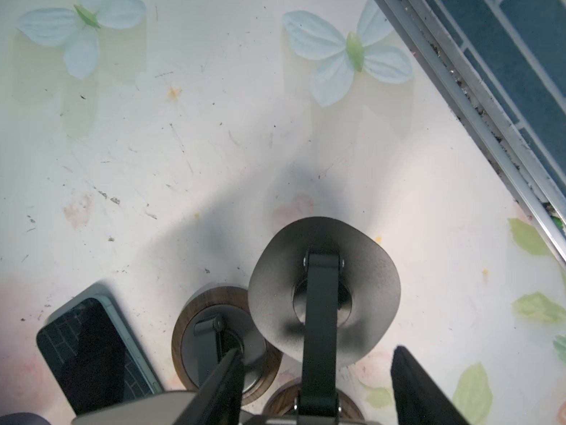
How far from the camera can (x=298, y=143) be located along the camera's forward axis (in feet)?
0.699

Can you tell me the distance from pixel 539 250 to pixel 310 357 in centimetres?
21.4

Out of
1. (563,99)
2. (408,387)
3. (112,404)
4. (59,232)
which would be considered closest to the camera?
(408,387)

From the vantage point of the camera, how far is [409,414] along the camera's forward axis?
0.070 meters

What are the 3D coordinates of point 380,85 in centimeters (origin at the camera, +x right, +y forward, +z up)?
(8.4, 20.2, 10.1)

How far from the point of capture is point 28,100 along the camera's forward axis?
0.259m

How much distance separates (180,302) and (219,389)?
0.170 m

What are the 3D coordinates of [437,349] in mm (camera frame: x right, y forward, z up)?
(129, 185, -107)

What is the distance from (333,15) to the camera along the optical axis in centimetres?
21.2

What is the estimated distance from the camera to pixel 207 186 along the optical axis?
0.226 m

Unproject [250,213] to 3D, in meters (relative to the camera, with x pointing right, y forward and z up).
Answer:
(-0.026, 0.218, -0.002)

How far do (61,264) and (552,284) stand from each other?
42.4 cm

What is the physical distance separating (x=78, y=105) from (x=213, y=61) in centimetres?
12.9

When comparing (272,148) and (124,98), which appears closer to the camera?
(272,148)

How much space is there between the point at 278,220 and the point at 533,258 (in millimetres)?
213

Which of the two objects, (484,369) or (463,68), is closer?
(484,369)

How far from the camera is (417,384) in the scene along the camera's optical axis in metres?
0.066

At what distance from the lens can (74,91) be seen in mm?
252

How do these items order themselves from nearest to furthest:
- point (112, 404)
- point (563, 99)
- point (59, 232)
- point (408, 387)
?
point (408, 387) → point (563, 99) → point (112, 404) → point (59, 232)

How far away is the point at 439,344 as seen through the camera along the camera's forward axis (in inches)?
7.28

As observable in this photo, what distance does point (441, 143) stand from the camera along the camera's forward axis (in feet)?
0.628

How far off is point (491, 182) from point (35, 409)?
1.457 ft

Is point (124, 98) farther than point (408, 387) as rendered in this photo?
Yes
